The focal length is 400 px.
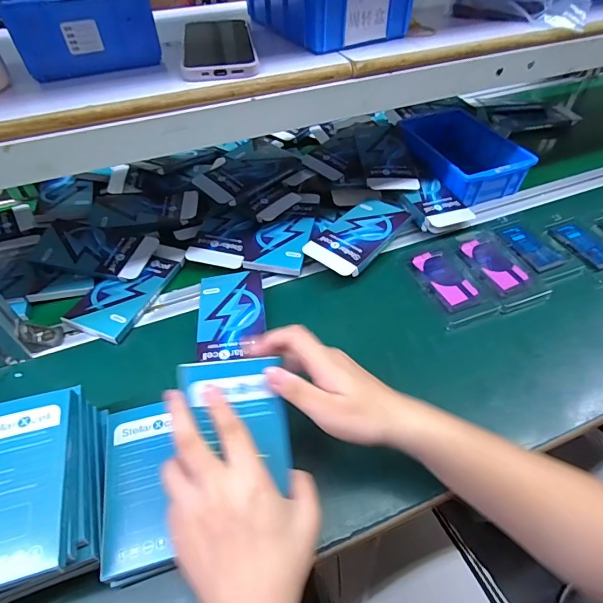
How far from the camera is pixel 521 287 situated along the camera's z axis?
49.2cm

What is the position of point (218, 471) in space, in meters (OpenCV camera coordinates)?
(-0.057, 0.117, 0.275)

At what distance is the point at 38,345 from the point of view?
44.5 cm

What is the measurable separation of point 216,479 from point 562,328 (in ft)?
1.37

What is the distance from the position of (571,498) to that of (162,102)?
0.46 m

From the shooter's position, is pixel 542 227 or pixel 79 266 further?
pixel 542 227

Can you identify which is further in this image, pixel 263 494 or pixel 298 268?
pixel 298 268

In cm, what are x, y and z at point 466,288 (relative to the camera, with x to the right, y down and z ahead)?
(20.3, -1.6, 49.2)

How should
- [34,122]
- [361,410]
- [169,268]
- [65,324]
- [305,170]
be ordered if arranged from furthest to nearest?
[305,170] > [169,268] > [65,324] > [34,122] > [361,410]

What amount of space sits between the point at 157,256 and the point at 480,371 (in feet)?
1.36

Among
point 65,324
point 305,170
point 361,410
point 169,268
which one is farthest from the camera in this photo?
point 305,170

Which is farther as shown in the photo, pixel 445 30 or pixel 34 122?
pixel 445 30

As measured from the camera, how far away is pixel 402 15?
426 millimetres

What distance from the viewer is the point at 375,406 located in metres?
0.30

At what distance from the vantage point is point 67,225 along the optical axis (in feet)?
1.77

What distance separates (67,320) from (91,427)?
0.16 metres

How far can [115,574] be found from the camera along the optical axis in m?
0.29

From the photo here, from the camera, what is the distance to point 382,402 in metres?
0.31

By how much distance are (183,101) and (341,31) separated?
0.589ft

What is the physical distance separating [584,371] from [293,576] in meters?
0.37

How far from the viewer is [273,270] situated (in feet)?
1.68

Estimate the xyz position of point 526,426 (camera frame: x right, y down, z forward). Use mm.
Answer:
(216, 120, 385)

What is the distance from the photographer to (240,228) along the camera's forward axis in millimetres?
554
